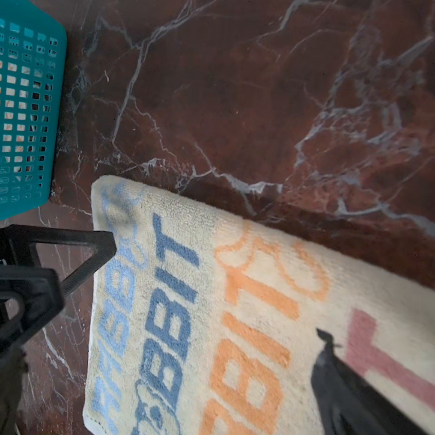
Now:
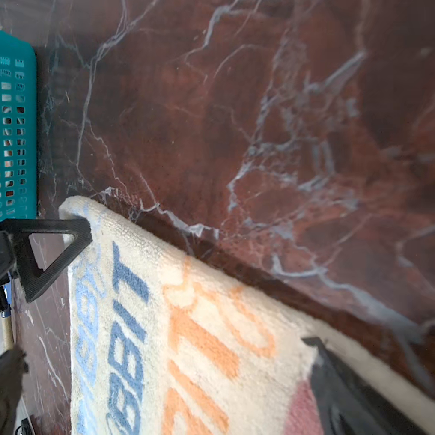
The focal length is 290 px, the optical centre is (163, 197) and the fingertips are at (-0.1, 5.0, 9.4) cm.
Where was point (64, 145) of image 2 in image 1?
[96, 122]
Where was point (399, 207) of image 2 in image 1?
out of view
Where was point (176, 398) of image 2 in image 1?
[230, 347]
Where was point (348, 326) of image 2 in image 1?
[406, 247]
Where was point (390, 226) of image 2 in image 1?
out of view
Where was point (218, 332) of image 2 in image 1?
[274, 284]
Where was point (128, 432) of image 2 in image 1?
[162, 394]
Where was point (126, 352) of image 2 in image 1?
[169, 315]
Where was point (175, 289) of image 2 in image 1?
[228, 250]
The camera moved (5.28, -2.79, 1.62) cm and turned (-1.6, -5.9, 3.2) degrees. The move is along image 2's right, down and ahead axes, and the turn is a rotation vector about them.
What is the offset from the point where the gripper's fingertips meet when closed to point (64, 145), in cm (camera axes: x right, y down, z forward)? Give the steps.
Match in image 1: (96, 122)
Lens distortion: small
With the camera's turn undone = (96, 122) rotated by (1.6, 5.9, -3.2) degrees = (122, 118)
Disparity in x = 122 - 64 = 58 px
Pixels from centre = 122 - 163 = -41 px
Depth = (focal length × move right - pixels from centre × move ahead) / disparity = (290 × 5.28 - (-41) × 1.62) / 58 = (1531.2 - (-66.42)) / 58 = 1597.62 / 58 = 27.5 cm
Right of the camera ≈ -9.4 cm
Down from the camera ≈ -4.6 cm
From the fingertips = (right, down, depth) - fingertips = (-9.4, -4.6, 27.5) - (-0.1, 5.0, 9.4) = (-9.3, -9.6, 18.1) cm
Between the fingers? no
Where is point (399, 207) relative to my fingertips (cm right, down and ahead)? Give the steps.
Match in image 1: out of view, so can't triangulate
Depth ≈ 7.7 cm
Right of the camera = (x - centre x) × depth / focal length = (399 - 163) × 7.7 / 290 = 6.3 cm
Down from the camera = (y - centre y) × depth / focal length = (207 - 197) × 7.7 / 290 = 0.3 cm
From the fingertips = (right, down, depth) - fingertips = (6.3, 0.3, 7.7) - (-0.1, 5.0, 9.4) = (6.4, -4.7, -1.7) cm
Between the fingers? no
